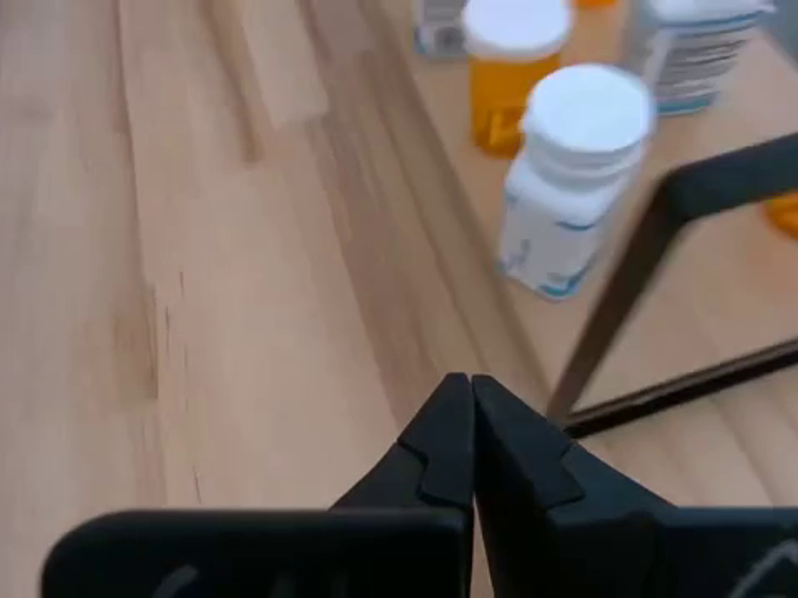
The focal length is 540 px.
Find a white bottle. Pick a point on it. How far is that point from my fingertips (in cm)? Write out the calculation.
Where the fingertips would meet: pixel (476, 396), depth ≈ 10.9 cm
White bottle: pixel (591, 115), depth ≈ 17.1 cm
Forward = object depth - fingertip depth = 17.1 - 10.9 = 6.2 cm
Right of the fingertips ≈ 4.3 cm
Down from the fingertips ≈ -7.9 cm
Straight-line distance = √(forward² + right² + down²) = √(6.2² + 4.3² + (-7.9)²) = 10.9 cm
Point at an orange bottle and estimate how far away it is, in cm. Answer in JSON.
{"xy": [517, 30], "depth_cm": 22.0}
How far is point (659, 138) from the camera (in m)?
0.274
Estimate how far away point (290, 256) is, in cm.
31.0
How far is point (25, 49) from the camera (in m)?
0.422
